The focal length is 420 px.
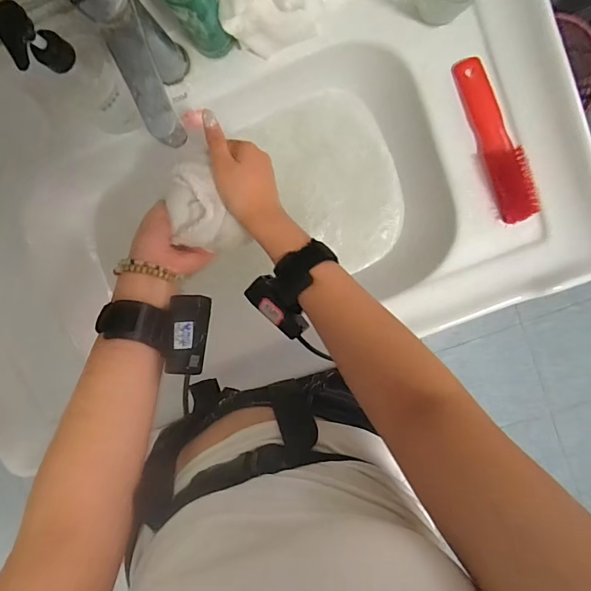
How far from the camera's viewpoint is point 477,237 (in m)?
0.51

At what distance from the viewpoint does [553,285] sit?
1.607 ft

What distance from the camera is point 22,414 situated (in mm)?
562

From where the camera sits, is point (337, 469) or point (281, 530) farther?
point (337, 469)

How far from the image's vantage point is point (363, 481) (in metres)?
0.32

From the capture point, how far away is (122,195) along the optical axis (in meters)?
0.59

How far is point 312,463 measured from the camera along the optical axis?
13.05 inches

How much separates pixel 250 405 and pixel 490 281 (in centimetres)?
32.0

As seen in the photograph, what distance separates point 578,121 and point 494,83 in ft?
0.33

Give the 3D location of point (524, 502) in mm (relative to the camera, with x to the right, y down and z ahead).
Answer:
(126, 114, 230)

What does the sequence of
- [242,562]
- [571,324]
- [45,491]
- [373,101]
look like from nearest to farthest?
1. [242,562]
2. [45,491]
3. [373,101]
4. [571,324]

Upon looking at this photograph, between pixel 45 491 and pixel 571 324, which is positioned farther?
pixel 571 324

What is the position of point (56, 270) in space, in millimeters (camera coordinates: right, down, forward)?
(-334, -35, 585)

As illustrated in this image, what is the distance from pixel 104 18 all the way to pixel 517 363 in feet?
4.46

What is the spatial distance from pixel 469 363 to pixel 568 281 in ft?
3.00

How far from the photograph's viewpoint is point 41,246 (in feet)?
1.88

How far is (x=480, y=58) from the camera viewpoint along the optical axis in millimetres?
477

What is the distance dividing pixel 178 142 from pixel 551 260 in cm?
43.2

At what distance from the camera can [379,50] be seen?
49.3 cm

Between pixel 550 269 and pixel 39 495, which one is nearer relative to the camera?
pixel 39 495

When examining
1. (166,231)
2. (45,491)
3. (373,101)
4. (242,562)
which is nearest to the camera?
(242,562)

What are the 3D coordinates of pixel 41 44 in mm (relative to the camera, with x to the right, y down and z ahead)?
(-228, -226, 377)

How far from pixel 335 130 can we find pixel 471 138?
0.17 metres
